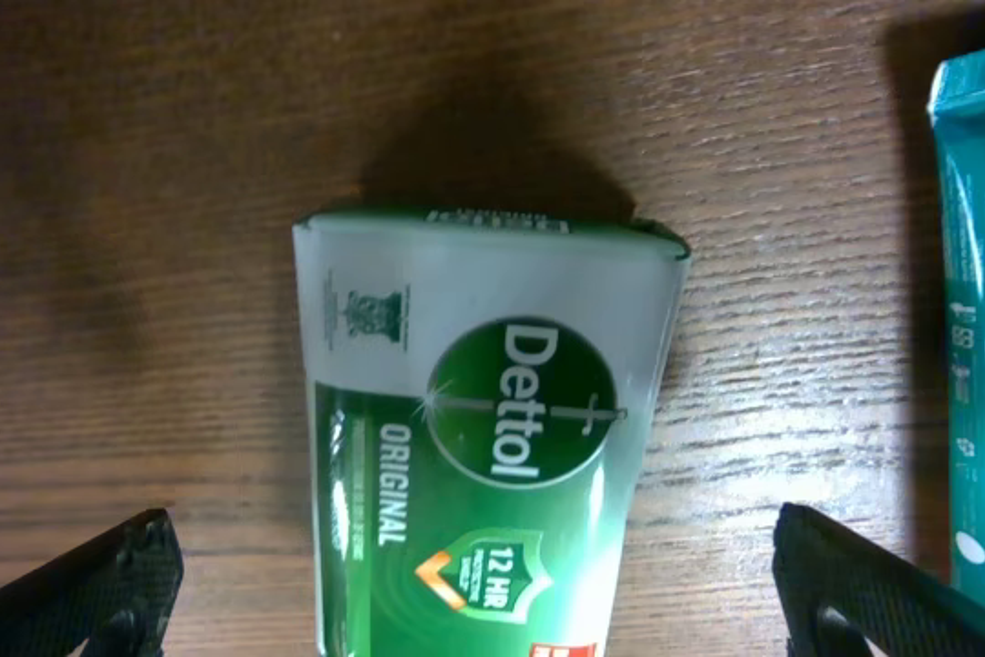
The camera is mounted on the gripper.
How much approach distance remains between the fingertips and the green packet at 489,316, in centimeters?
0.5
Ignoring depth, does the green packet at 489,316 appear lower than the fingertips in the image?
nope
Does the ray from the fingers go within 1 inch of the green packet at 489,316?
nope
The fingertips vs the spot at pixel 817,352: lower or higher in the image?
lower
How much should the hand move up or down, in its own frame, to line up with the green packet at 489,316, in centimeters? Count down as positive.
-3.8
